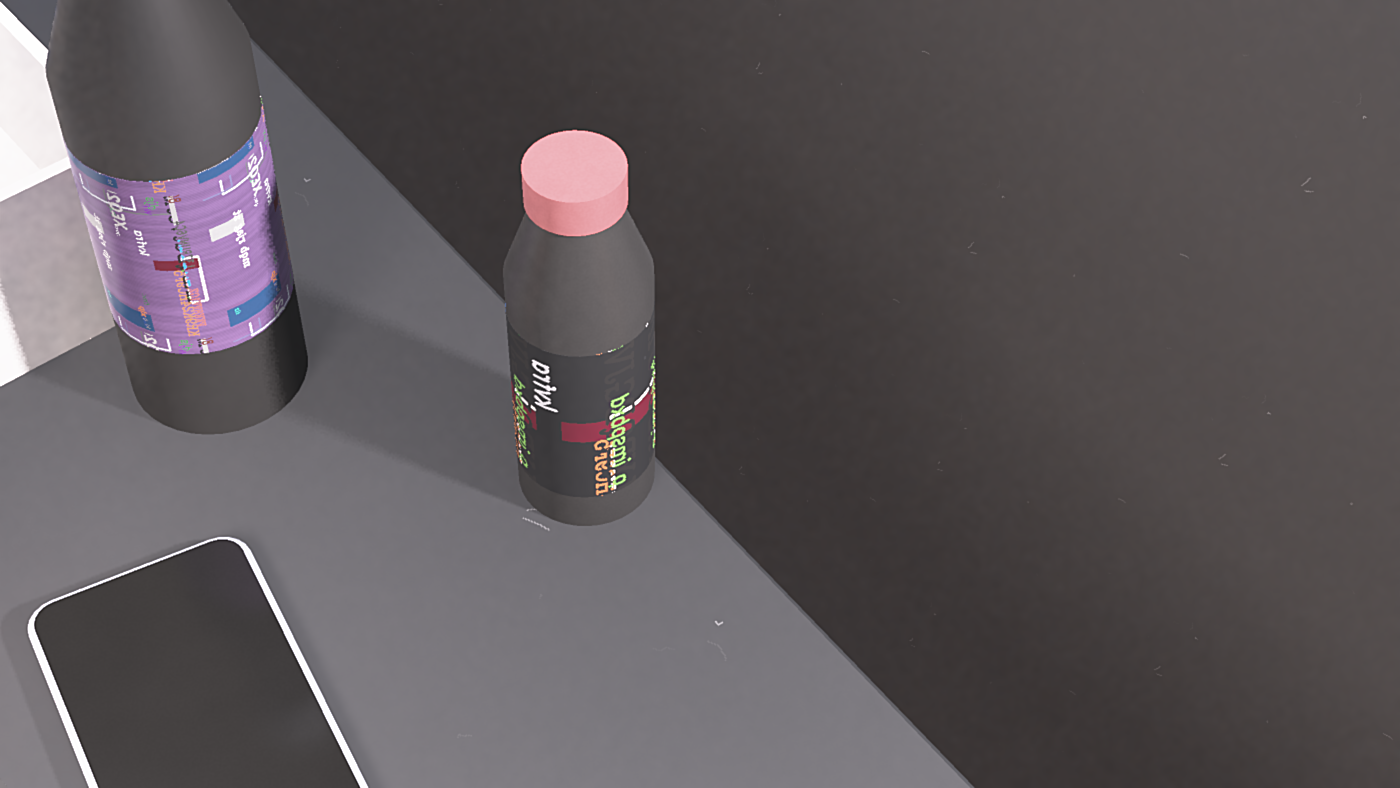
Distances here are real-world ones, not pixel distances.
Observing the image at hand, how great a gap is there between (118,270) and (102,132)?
61 mm

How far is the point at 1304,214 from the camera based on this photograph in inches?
32.19

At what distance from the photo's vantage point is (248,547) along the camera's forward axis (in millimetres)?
689

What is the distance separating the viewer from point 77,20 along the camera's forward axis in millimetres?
606

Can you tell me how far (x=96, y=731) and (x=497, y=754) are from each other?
0.387 feet

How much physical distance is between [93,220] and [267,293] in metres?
0.060

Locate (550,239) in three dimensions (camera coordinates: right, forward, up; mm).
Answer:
(-43, 614, 44)

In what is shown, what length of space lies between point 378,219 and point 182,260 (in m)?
0.139

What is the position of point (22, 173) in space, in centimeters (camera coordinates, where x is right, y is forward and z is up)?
(-25.1, 79.9, 8.2)

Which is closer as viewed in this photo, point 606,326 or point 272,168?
point 606,326

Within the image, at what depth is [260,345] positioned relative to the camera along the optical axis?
70.1 cm

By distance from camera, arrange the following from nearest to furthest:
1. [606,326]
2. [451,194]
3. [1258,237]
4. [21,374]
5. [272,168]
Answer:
[606,326]
[272,168]
[21,374]
[1258,237]
[451,194]

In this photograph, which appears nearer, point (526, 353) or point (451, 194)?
point (526, 353)

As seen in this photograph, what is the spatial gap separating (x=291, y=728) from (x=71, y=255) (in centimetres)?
19.0

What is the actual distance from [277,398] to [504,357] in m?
0.079

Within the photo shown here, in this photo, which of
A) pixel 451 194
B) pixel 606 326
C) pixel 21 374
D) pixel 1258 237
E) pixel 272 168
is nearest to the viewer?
pixel 606 326

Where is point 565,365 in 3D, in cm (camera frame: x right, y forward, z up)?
(-4.0, 63.9, 0.8)

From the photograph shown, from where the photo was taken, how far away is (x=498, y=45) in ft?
4.411

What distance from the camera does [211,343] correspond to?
2.258 feet

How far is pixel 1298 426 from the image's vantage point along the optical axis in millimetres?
878

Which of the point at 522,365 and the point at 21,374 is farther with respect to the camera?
the point at 21,374

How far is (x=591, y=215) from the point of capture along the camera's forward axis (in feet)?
1.983

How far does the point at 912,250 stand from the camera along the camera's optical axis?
41.65 inches
